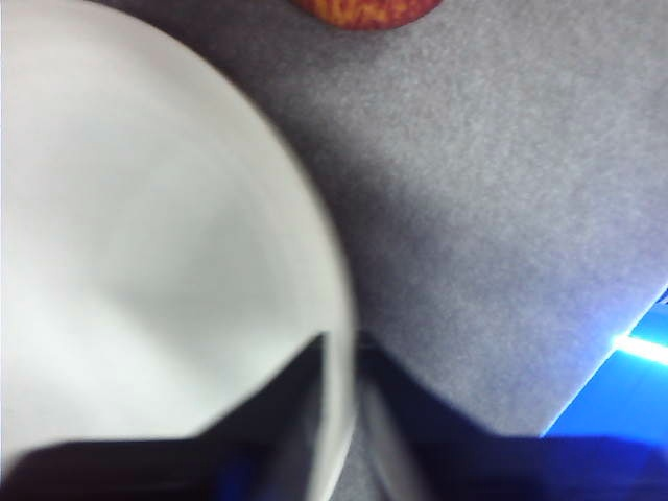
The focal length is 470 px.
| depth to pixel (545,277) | 14.9 centimetres |
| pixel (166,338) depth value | 16.7 centimetres |
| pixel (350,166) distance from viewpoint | 15.4 centimetres |
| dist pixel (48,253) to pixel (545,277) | 17.0 centimetres |
